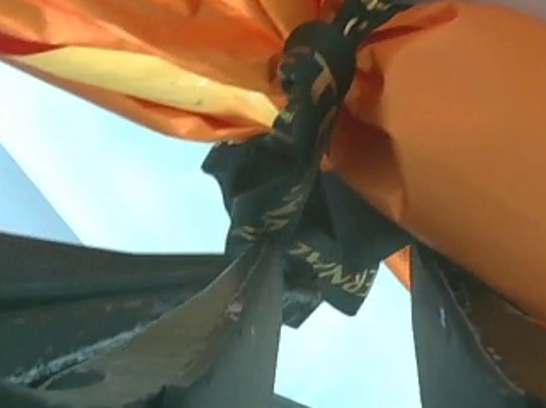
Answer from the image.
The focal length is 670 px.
What depth would a depth sensor at the camera report for the black ribbon at x=288, y=203? About 5.4 inches
How far apart sideways are the gripper tips and the black ribbon at x=288, y=203, and in what direction? Left by 0.5 inches
